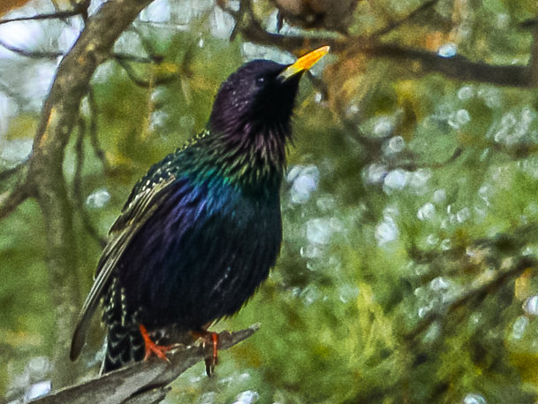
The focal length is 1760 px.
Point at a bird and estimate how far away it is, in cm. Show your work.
Position in the image: (197, 221)
Edges: (105, 371), (325, 46)
Apparent size = √((325 - 105)² + (371 - 46)²) = 392 px
True size ≈ 19.5 cm
Depth = focal length · true size / apparent size = 1760 · 19.5 / 392 = 87.6 cm
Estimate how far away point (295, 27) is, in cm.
100.0
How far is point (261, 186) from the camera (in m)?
0.875
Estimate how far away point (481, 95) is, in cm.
113.9
